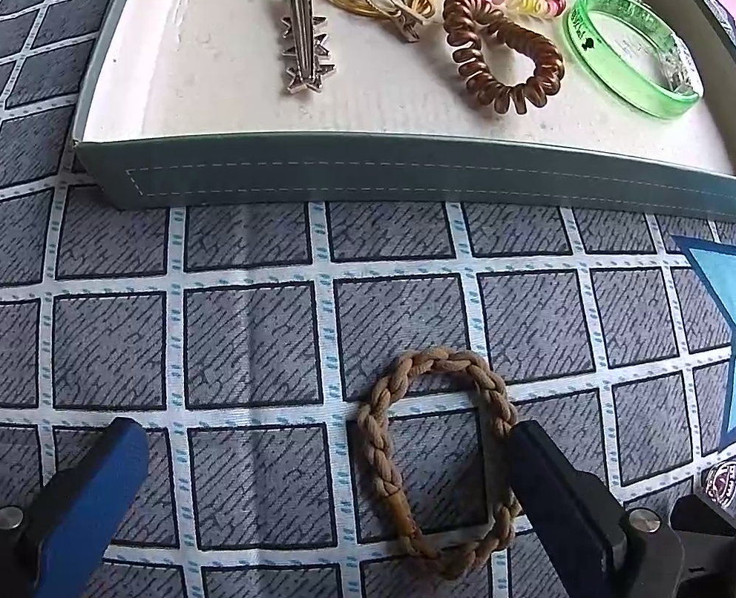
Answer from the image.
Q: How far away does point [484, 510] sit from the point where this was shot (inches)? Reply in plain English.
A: From the viewpoint of this photo, point [484, 510] is 4.6 in away.
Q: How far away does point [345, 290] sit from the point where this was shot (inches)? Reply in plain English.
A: From the viewpoint of this photo, point [345, 290] is 5.1 in away.
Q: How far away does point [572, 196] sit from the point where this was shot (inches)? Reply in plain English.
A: From the viewpoint of this photo, point [572, 196] is 5.5 in away.
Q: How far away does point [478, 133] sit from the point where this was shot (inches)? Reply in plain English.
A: From the viewpoint of this photo, point [478, 133] is 5.8 in away.
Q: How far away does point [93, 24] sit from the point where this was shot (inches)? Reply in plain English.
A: From the viewpoint of this photo, point [93, 24] is 5.9 in away.
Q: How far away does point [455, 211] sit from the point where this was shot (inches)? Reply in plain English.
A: From the viewpoint of this photo, point [455, 211] is 5.6 in away.
